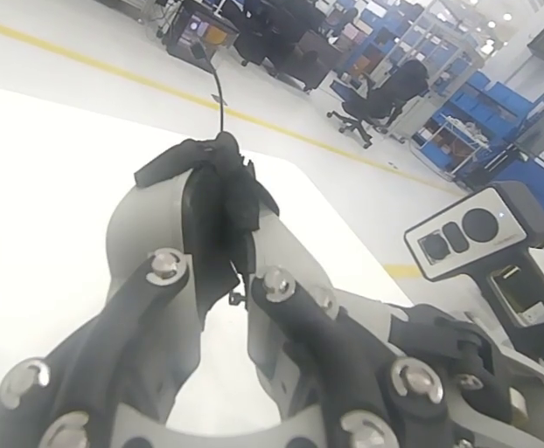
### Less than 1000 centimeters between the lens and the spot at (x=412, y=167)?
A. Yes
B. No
A

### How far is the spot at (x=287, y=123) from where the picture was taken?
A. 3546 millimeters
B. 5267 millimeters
A

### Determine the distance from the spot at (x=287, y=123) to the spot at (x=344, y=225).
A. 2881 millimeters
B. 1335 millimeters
A

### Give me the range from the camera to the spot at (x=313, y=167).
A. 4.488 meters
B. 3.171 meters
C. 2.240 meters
B

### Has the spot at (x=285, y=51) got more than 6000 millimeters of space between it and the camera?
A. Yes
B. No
B

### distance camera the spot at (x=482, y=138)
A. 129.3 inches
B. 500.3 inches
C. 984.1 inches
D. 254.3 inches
D

